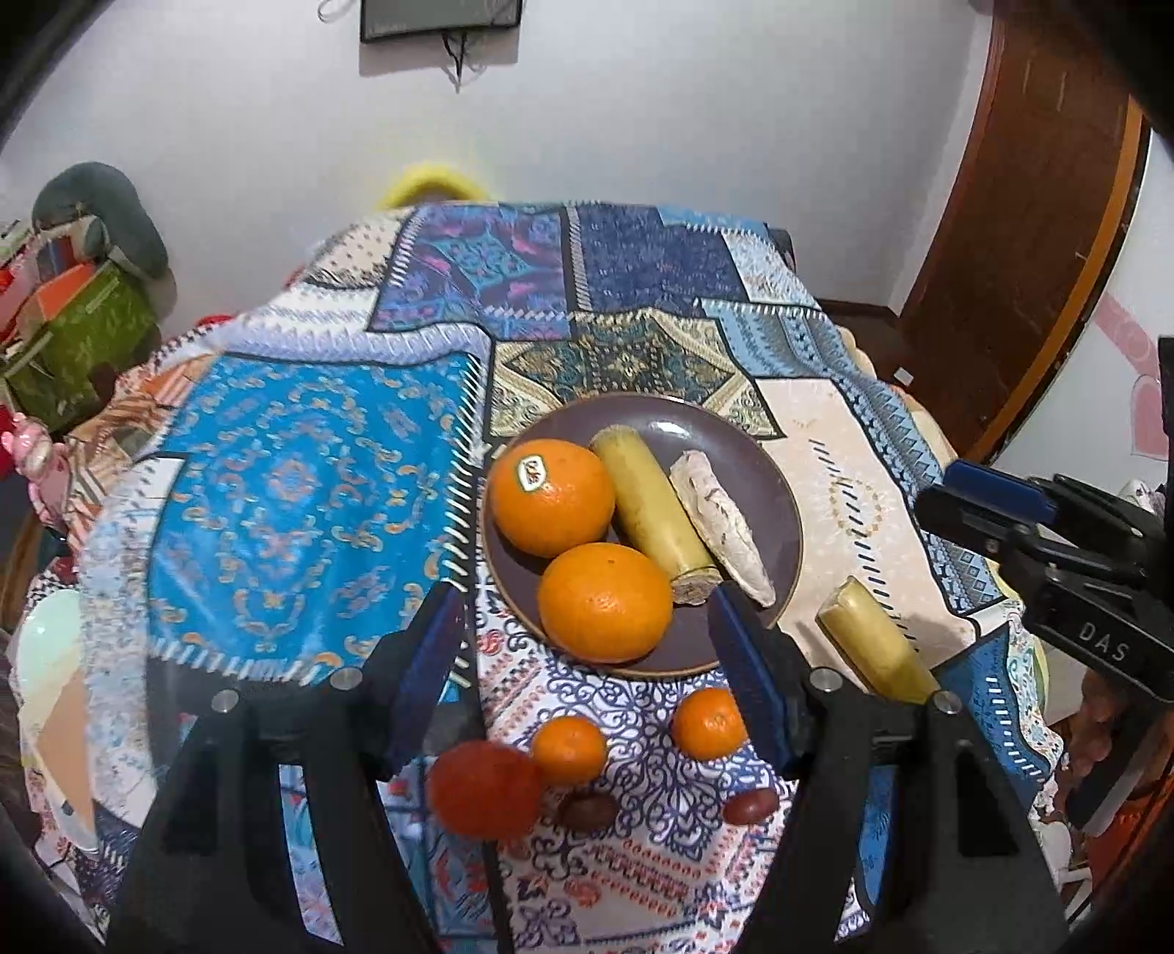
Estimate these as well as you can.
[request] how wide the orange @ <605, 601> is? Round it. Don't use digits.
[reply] six centimetres
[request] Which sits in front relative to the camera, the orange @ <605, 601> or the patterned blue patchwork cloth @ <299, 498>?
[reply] the orange
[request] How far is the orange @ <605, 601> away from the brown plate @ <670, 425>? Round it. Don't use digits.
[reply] sixteen centimetres
